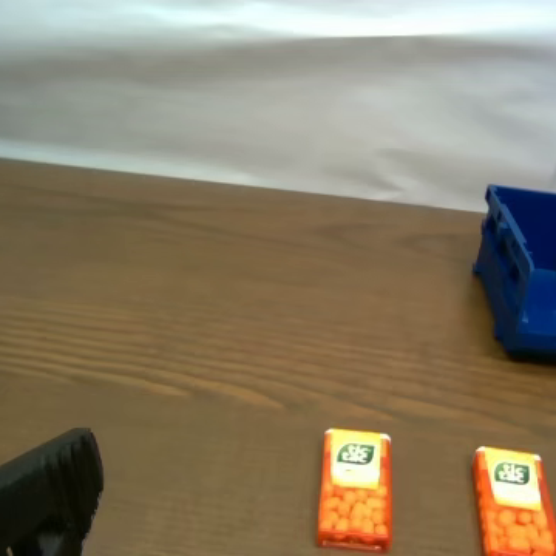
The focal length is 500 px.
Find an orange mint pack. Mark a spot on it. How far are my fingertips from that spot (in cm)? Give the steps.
Where the fingertips would meet: pixel (333, 464), depth: about 9.6 cm
Orange mint pack: pixel (519, 532), depth: about 24.9 cm
Forward = object depth - fingertip depth = 24.9 - 9.6 = 15.3 cm
Right of the fingertips: about 9.4 cm
Down from the fingertips: about 9.1 cm
Straight-line distance = sqrt(forward^2 + right^2 + down^2) = sqrt(15.3^2 + 9.4^2 + 9.1^2) = 20.1 cm
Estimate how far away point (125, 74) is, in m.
0.560
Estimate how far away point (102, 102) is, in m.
0.580
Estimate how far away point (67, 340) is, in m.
0.356
